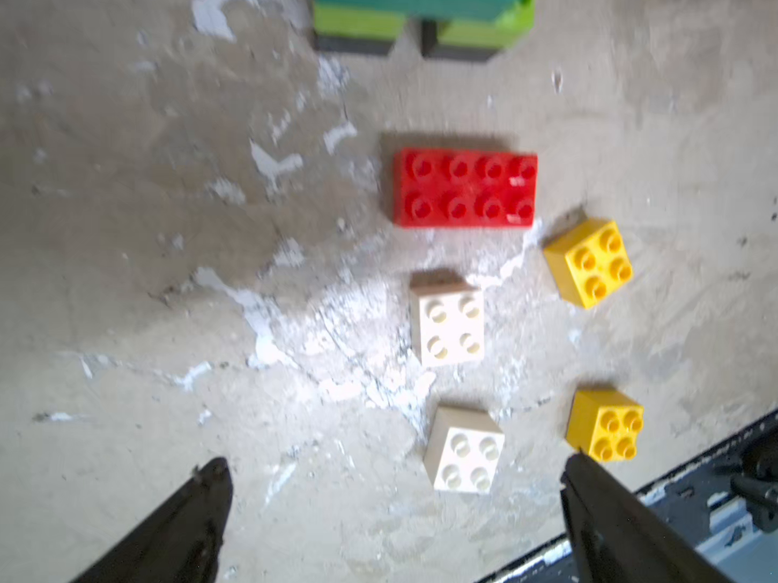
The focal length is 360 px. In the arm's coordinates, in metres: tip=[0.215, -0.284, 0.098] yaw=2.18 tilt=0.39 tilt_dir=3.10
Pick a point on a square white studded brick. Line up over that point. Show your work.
Square white studded brick: pixel (468, 439)
Where the gripper would land: (361, 352)
Offset right in the image ≈ 0.051 m
Offset up in the image ≈ -0.040 m
Image right, in the arm's axes = (cos(yaw), sin(yaw)) = (cos(2.18), sin(2.18)) = (-0.572, 0.820)
Image up, in the arm's axes = (-sin(yaw), cos(yaw)) = (-0.820, -0.572)
Move = offset right × image right + offset up × image up = 0.051 × (-0.572, 0.820) + (-0.040) × (-0.820, -0.572) = (0.004, 0.065) m
New position = tip + move = (0.215, -0.284) + (0.004, 0.065) = (0.219, -0.219) m
Length of the move = √(0.004² + 0.065²) = 0.065 m
Lined up before the move (within 0.02 m)? 0.065 ≥ 0.02, so no
